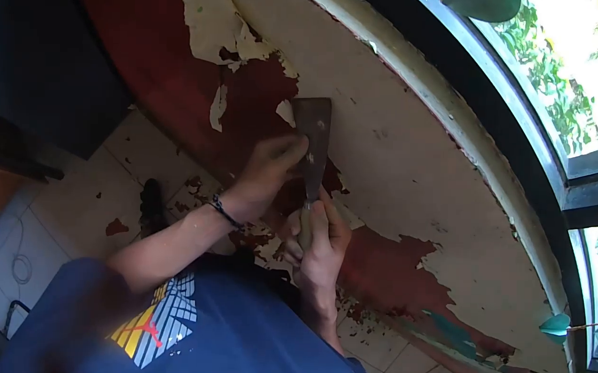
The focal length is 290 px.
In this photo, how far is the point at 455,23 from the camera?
0.177 meters

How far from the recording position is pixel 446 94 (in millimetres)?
215

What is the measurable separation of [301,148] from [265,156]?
4.7 cm

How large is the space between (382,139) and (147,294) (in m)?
0.348

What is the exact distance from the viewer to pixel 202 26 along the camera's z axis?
0.843 ft

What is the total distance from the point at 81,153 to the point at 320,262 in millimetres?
1480

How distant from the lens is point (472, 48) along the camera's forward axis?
0.179 meters

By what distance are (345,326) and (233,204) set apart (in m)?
1.579

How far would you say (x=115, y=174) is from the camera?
1.295m

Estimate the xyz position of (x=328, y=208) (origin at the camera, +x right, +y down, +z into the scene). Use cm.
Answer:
(3.5, 2.6, 34.2)

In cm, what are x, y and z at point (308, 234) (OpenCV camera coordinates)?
(1.2, 5.7, 34.4)

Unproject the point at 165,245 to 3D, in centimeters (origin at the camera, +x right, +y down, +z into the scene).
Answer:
(-16.9, 8.0, 34.4)

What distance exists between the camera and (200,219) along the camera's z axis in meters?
0.342

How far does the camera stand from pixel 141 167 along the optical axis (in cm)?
135.7

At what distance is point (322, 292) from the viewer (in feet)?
1.119

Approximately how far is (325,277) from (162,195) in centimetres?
126.9

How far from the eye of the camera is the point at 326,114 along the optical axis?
0.970 ft

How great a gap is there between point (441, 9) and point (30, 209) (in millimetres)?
1852
